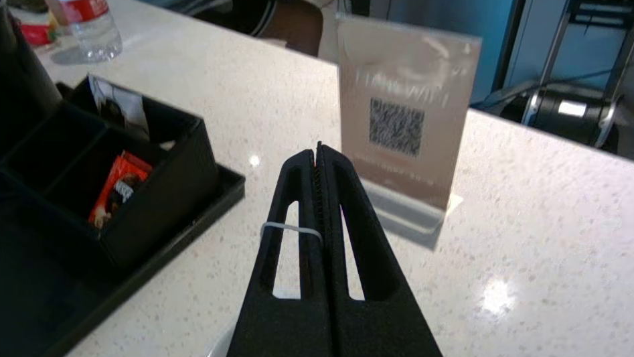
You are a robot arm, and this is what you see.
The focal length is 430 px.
Operator: depth check: the spot at x=290, y=116 vs the spot at x=524, y=112, which is farther
Robot: I think the spot at x=524, y=112.
Operator: Is the spot at x=526, y=171 nearer the camera than the spot at x=385, y=72, or is it the reverse?
Robot: That's the spot at x=385, y=72.
Operator: Quick one: depth of the spot at x=122, y=19?
Robot: 0.735 m or so.
Operator: distance camera the spot at x=483, y=21
Robot: It's 1.497 m away.
Operator: Where along the depth axis is the spot at x=33, y=327, counting from the camera?
Robot: I'd estimate 0.312 m.
